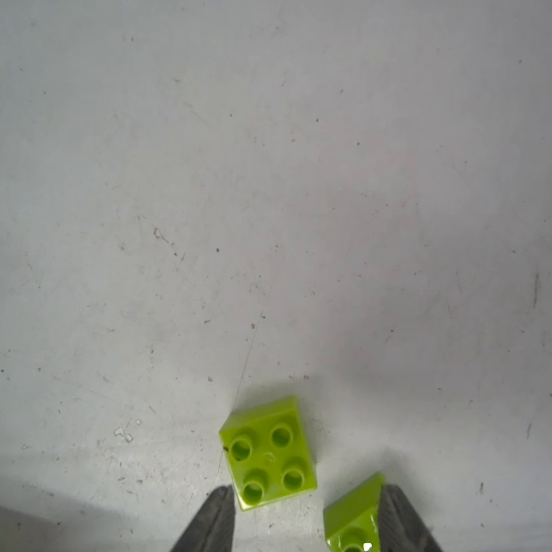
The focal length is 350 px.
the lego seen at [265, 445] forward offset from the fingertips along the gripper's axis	3.6 cm
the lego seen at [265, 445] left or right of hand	left
